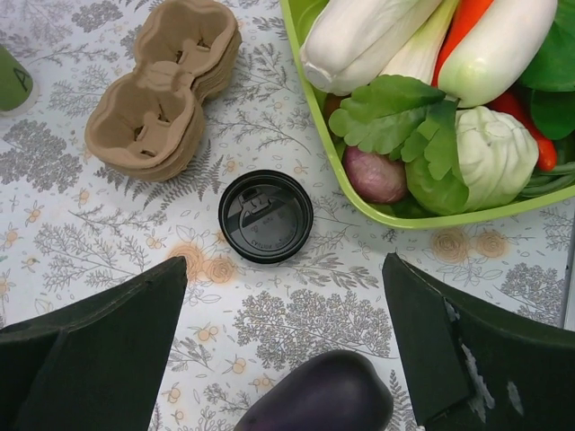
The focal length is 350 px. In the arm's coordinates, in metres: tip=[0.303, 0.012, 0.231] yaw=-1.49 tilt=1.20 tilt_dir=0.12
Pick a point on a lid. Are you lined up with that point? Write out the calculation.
Lid: at (266, 210)
Where the gripper would land if it went straight down: (304, 307)
Error right in the picture ≈ -0.038 m
Error up in the picture ≈ 0.093 m
Picture right, in the arm's axes = (cos(yaw), sin(yaw)) = (cos(-1.49), sin(-1.49)) = (0.081, -0.997)
Picture up, in the arm's axes = (-sin(yaw), cos(yaw)) = (0.997, 0.081)
Move = error right * picture right + error up * picture up = -0.038 * (0.081, -0.997) + 0.093 * (0.997, 0.081) = (0.090, 0.045) m
Target = tip + move = (0.303, 0.012) + (0.090, 0.045) = (0.393, 0.057) m
Distance to move = sqrt(0.090^2 + 0.045^2) = 0.101 m
Lined up (within 0.02 m)? 0.101 >= 0.02, so no
